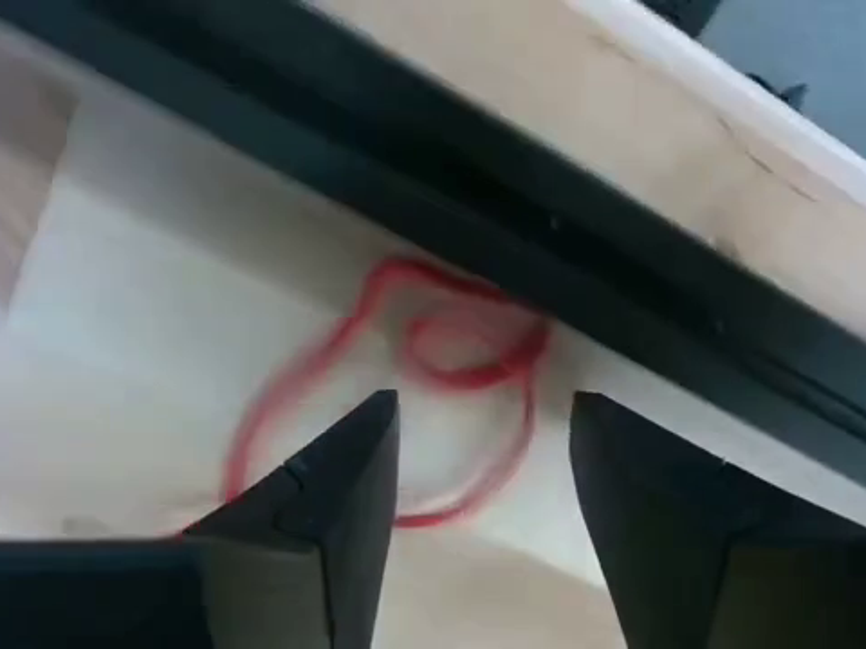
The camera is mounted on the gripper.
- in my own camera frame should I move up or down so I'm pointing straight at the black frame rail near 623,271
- up
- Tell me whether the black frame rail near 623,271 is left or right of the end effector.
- right
